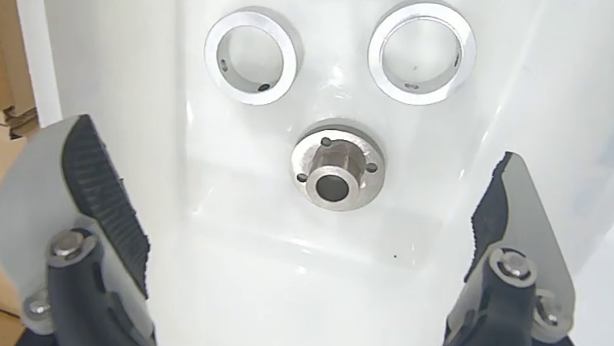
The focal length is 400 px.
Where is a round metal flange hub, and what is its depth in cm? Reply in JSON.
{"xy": [337, 166], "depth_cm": 21.0}
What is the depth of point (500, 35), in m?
0.187
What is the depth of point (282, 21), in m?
0.204
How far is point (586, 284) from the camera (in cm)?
104.5
